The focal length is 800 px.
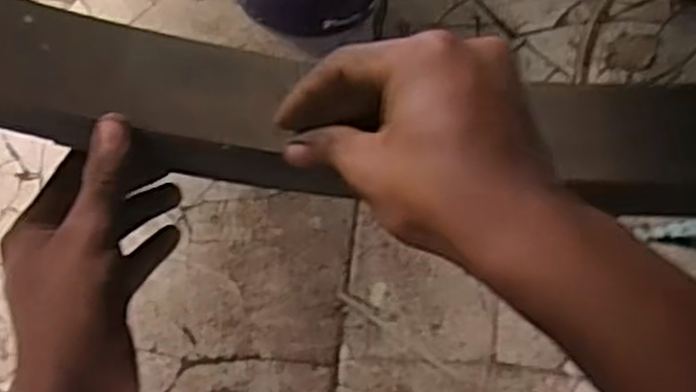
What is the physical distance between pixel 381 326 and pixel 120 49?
332 mm

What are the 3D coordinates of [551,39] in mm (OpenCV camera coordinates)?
(183, -146, 780)

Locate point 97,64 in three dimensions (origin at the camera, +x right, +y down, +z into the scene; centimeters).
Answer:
(-12.8, -6.7, 39.3)

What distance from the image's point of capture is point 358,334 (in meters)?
0.64

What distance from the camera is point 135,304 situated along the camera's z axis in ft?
2.02

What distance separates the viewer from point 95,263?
1.119 feet

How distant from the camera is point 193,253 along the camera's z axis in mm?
644

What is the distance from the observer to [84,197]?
1.189ft

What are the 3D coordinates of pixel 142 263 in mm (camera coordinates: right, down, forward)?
(-113, 37, 429)

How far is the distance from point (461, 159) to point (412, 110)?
29 millimetres

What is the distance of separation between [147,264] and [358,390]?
0.793ft

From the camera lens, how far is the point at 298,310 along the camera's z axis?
0.64m

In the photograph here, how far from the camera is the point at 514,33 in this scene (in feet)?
2.56

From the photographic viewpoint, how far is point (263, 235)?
0.66 m

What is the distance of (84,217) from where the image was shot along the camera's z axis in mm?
354

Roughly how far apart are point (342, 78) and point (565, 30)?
475 mm

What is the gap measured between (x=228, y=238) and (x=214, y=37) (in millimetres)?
203
